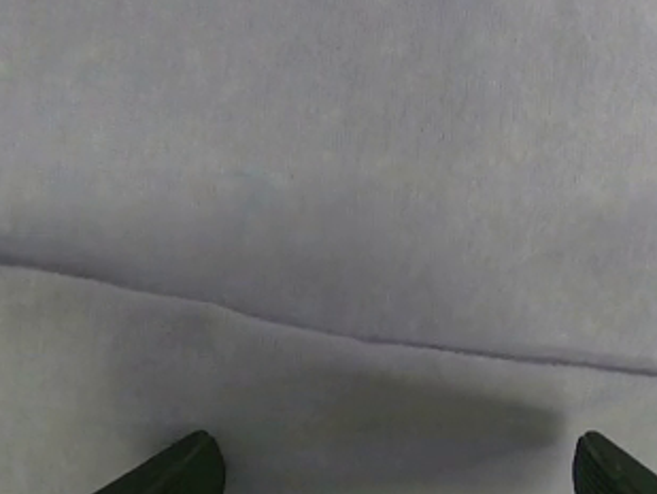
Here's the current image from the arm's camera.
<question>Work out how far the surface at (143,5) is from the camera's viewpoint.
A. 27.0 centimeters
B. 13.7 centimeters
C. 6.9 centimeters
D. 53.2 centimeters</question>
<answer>B. 13.7 centimeters</answer>
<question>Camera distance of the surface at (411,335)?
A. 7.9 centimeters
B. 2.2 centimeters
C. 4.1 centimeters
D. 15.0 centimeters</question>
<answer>D. 15.0 centimeters</answer>
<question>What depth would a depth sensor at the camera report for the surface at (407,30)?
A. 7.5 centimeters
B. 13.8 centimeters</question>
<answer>B. 13.8 centimeters</answer>
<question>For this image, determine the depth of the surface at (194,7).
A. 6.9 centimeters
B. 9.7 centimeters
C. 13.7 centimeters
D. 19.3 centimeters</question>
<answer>C. 13.7 centimeters</answer>
